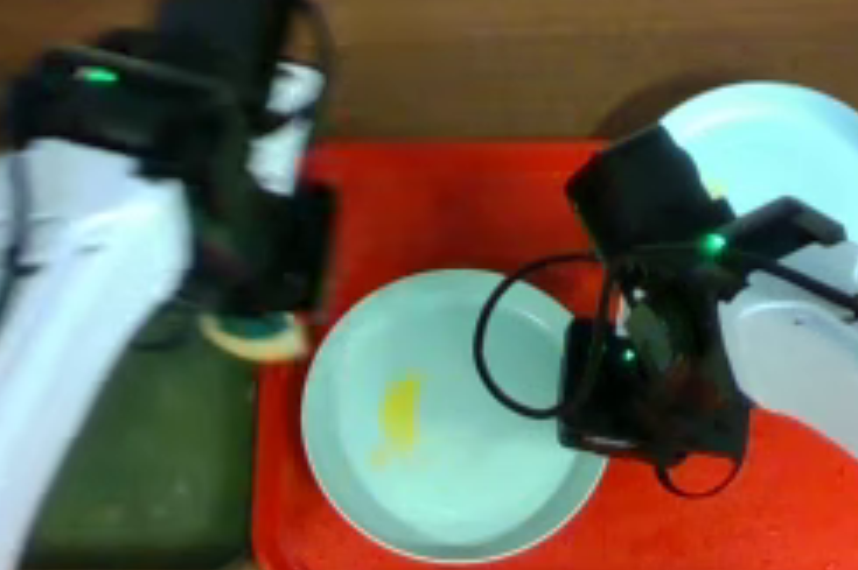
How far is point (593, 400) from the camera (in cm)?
83.0
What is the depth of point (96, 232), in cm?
53.8
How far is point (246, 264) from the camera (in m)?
0.719
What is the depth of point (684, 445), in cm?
83.1
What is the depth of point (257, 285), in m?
0.752
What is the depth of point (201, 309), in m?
0.763
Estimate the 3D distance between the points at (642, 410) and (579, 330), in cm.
6.2
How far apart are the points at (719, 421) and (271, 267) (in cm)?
25.4
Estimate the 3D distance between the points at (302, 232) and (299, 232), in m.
0.002
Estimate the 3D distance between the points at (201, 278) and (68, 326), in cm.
19.9
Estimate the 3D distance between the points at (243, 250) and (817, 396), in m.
0.256
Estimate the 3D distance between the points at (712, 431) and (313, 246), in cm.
23.7
